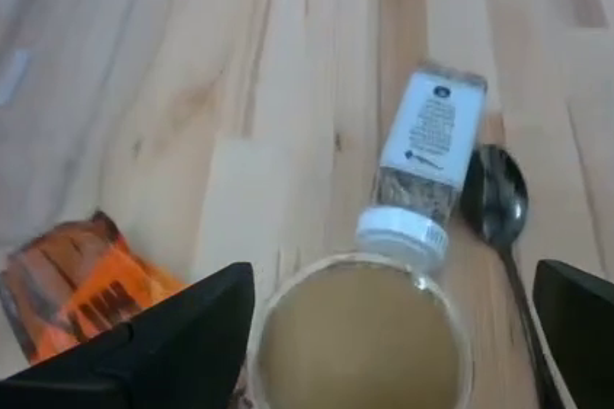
Advance the TCP 0.06 metres along its approach direction: would it remain short of the orange snack packet near column 77, row 288? (yes/no) Yes.
Does pointing the jaws straight at the tan lid near column 357, row 358 require an upward or a downward shift in the gripper camera image? Down.
If I'm the end effector, what's the offset to the spice bottle near column 425, row 136 from my fingertips, in meters? A rough figure will do. 0.02 metres right; 0.01 metres up; 0.14 metres forward.
